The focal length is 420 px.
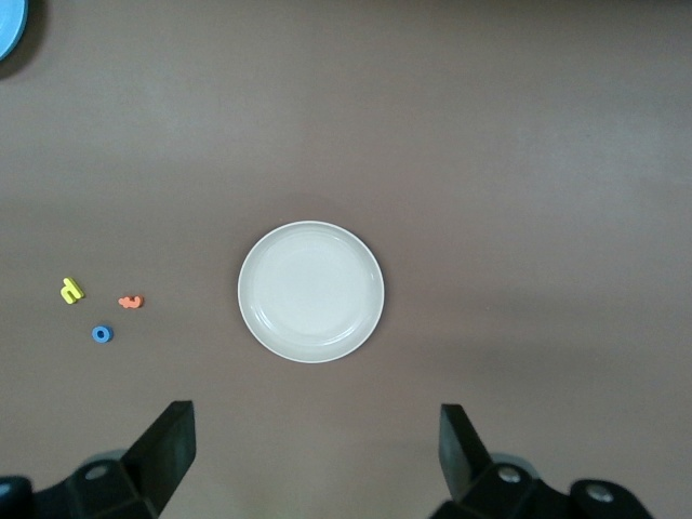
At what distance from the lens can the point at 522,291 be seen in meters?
0.588

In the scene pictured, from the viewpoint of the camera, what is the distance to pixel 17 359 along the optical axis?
2.035 ft

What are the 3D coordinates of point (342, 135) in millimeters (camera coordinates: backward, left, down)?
(-556, 9, -167)

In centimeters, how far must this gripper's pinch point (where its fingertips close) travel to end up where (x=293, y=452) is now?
53.4

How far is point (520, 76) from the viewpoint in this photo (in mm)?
539

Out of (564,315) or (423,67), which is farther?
(564,315)

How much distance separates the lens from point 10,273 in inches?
23.49

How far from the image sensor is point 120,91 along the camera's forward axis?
1.808ft

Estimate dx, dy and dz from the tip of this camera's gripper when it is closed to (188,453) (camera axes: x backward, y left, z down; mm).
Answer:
(20, 44, 7)

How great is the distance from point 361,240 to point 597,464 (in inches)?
19.50

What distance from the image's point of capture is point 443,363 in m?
0.608

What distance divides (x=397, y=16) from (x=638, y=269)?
0.475 meters

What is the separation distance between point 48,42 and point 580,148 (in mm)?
715

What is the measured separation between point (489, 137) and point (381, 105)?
150 mm

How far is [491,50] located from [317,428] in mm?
581

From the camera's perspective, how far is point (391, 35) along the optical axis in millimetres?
533

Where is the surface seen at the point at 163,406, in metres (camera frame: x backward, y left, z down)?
(-0.630, 0.280, 0.219)

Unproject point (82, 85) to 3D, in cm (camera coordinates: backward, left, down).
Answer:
(-55.1, 35.4, -23.3)

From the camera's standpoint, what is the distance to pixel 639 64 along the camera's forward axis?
1.751 feet

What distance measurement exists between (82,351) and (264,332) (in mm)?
279

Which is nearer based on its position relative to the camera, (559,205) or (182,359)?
(559,205)

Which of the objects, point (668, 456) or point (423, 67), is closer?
point (423, 67)

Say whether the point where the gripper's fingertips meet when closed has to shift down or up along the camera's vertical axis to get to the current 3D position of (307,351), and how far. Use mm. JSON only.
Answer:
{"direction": "down", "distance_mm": 69}

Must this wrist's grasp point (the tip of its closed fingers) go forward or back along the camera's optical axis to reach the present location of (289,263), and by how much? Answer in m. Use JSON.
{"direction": "forward", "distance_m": 0.418}

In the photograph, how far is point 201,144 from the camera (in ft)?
1.840
